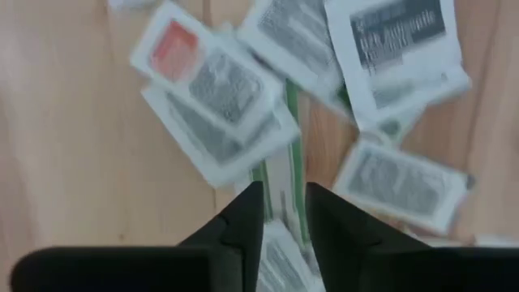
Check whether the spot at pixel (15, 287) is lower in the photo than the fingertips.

yes

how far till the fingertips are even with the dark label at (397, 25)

24 millimetres

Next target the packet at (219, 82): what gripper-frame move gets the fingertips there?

left: 28 millimetres; up: 41 millimetres; forward: 22 millimetres

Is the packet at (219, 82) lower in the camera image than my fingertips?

no

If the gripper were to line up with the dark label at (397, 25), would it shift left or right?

right

